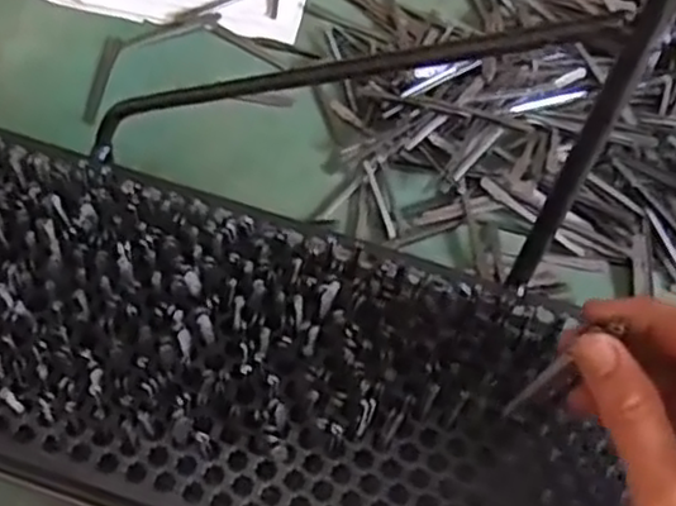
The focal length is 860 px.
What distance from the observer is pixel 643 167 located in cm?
49.7

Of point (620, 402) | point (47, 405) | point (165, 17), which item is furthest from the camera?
point (165, 17)

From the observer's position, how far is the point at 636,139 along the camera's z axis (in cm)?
50.5

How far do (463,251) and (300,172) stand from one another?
0.337 feet

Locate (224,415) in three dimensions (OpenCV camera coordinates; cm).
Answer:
(-4.5, 6.5, 34.5)

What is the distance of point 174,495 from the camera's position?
0.332 meters

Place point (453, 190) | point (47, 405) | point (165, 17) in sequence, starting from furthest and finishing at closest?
point (165, 17)
point (453, 190)
point (47, 405)

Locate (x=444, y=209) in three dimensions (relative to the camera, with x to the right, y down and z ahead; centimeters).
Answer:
(6.0, -2.5, 48.3)

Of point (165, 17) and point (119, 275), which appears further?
point (165, 17)

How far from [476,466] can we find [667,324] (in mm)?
98

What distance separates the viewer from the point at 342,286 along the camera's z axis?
368 mm

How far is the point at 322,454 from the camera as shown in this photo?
34.6 centimetres

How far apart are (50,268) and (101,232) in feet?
0.087

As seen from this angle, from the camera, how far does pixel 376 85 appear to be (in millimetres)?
507

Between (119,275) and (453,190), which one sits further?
(453,190)

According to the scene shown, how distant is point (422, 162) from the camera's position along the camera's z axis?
48.9 centimetres

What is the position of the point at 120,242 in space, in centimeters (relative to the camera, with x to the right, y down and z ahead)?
(-9.3, -0.5, 36.5)

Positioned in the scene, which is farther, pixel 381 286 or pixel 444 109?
pixel 444 109

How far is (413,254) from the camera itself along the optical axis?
1.527ft

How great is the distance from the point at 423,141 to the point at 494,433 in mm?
194

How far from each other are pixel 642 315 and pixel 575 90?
0.254 m

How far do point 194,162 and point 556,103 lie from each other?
0.220 m

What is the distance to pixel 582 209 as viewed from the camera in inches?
18.86
